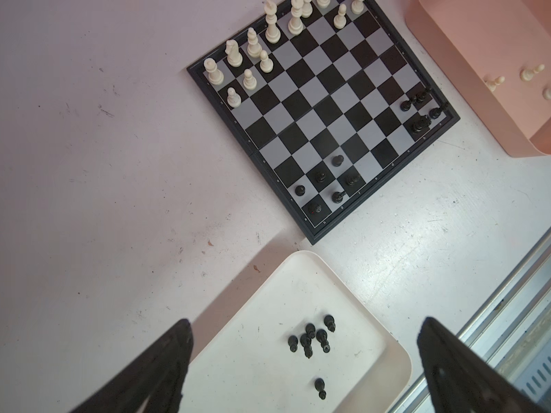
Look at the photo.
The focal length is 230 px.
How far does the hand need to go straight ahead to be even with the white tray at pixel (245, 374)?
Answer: ~10.0 cm
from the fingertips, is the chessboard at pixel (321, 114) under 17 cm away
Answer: no
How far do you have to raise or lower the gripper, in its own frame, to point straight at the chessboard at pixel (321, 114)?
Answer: up: 5.1 cm
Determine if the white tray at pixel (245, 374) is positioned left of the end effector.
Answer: yes
